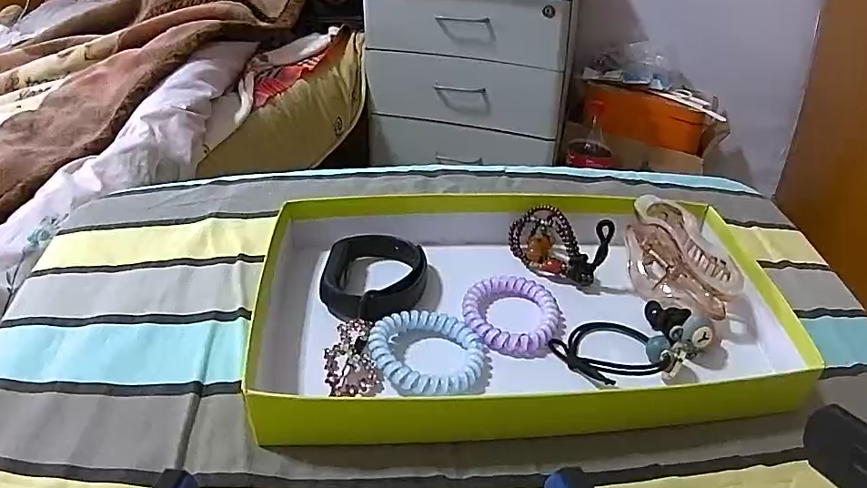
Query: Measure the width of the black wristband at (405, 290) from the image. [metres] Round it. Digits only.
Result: 0.05
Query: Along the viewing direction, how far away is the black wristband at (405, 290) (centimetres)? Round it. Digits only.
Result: 28
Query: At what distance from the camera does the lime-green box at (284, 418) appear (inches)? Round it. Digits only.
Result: 9
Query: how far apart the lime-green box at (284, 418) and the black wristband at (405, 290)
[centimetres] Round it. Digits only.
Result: 10
